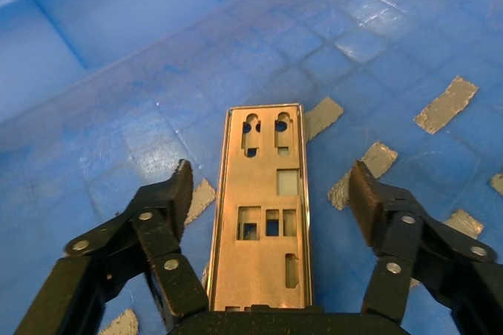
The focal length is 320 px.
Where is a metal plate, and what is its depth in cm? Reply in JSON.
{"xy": [265, 208], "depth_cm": 18.8}
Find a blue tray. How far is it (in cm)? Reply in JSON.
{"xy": [53, 91], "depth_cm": 28.6}
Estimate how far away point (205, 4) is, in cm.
30.1
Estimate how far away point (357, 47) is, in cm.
25.7
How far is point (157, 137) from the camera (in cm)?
24.1
